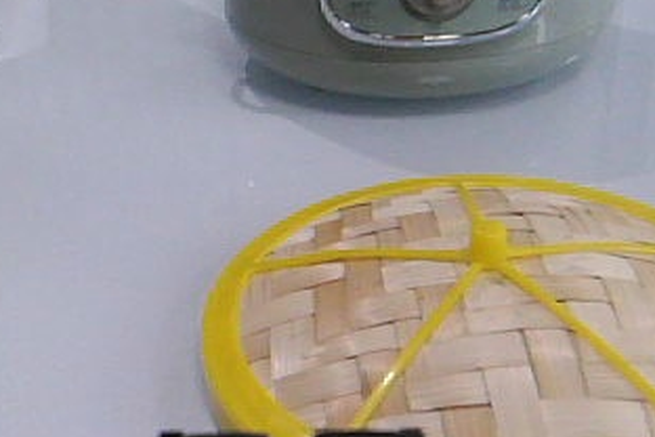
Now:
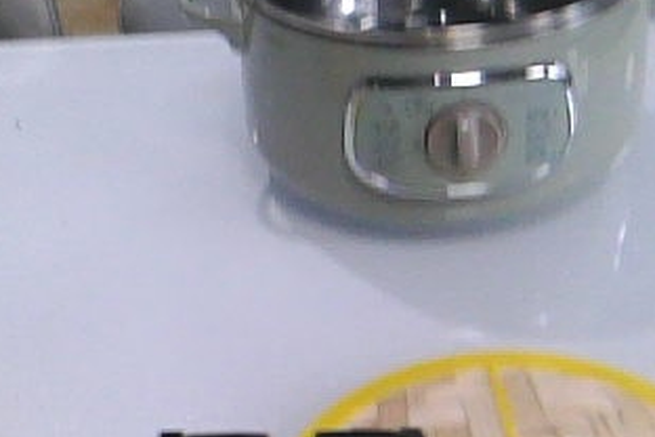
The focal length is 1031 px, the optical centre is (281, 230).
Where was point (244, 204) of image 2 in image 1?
[219, 91]
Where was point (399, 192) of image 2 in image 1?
[375, 40]
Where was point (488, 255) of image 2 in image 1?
[462, 122]
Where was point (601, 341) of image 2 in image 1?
[574, 182]
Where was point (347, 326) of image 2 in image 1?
[316, 172]
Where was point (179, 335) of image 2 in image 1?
[144, 177]
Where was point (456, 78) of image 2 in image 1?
out of view
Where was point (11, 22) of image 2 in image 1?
out of view
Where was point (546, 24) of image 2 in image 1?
out of view
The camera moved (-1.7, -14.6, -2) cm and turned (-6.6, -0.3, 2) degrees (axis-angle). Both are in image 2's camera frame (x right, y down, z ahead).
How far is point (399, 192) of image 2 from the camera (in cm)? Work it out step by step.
In image 1: (375, 40)
Lens distortion: small
With the camera's turn undone = (375, 40) rotated by (6.6, 0.3, -2) degrees = (374, -90)
Parallax in y = -90 - 192 = -282 px
Pixels from centre = -90 - 230 = -320 px
Depth = (focal length * move down - pixels from centre * move ahead) / parallax = (1031 * (-14.6) - (-320) * (-2)) / (-282) = (-15052.6 - 640) / (-282) = -15692.6 / (-282) = 55.6 cm
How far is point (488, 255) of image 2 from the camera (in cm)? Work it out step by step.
In image 1: (462, 122)
Lens distortion: small
With the camera's turn undone = (462, 122) rotated by (6.6, 0.3, -2) degrees = (465, -7)
Parallax in y = -7 - 255 = -262 px
Pixels from centre = -7 - 230 = -237 px
Depth = (focal length * move down - pixels from centre * move ahead) / parallax = (1031 * (-14.6) - (-237) * (-2)) / (-262) = (-15052.6 - 474) / (-262) = -15526.6 / (-262) = 59.3 cm
